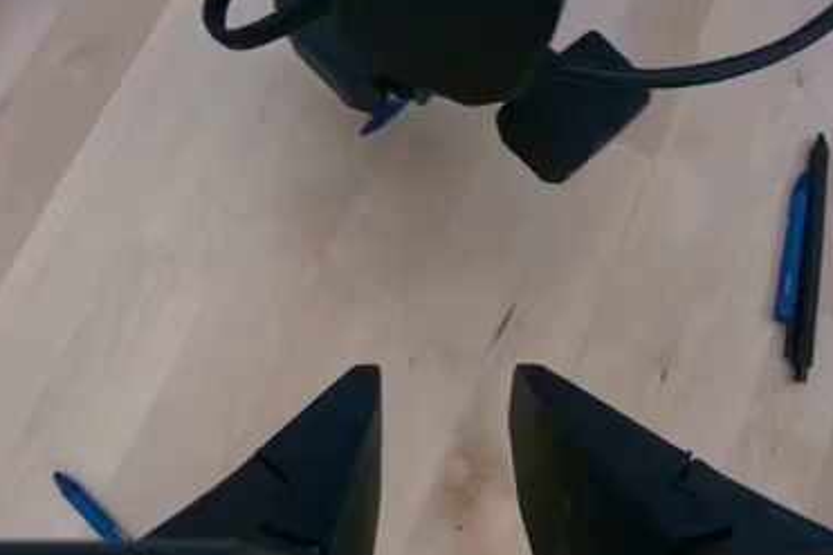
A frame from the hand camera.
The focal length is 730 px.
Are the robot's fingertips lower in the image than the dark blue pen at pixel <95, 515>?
no
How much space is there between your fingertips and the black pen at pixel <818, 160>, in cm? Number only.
39.9
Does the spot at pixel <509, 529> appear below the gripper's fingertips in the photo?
yes
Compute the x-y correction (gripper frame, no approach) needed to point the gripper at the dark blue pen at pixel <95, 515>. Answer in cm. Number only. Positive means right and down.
-14.4, 16.3
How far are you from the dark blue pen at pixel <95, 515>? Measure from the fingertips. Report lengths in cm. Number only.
28.6
